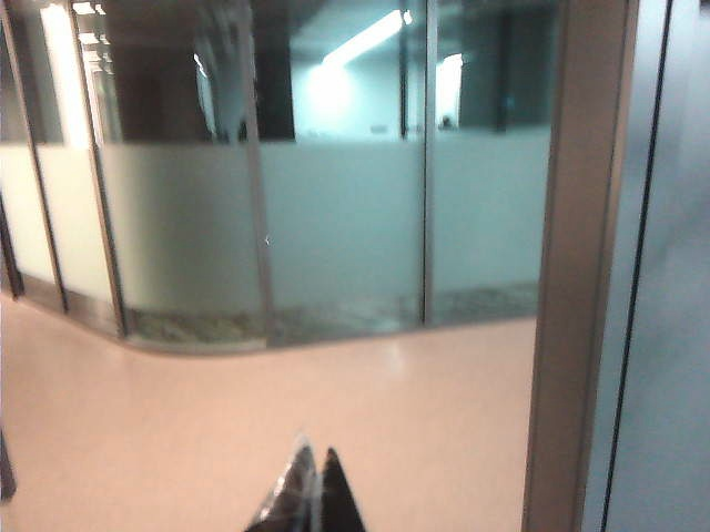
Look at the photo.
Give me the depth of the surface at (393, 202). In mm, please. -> 2849 millimeters
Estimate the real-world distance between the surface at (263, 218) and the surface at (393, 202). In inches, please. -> 28.7 inches
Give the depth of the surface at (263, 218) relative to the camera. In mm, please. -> 2714 millimeters
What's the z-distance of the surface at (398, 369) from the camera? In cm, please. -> 251.8 centimeters
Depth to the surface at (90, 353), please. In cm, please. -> 278.0 centimeters
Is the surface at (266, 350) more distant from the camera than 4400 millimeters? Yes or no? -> no
